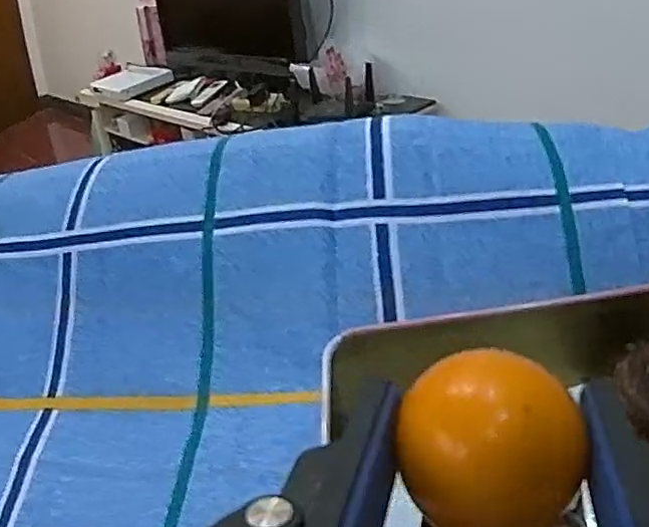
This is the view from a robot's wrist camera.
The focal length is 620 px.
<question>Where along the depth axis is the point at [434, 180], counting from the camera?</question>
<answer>259 millimetres</answer>
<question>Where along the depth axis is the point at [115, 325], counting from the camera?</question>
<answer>268 millimetres</answer>
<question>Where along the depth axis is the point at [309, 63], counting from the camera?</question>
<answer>1580 millimetres</answer>
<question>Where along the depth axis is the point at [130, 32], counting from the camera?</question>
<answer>2639 millimetres</answer>
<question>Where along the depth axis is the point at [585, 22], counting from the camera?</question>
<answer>1122 millimetres</answer>
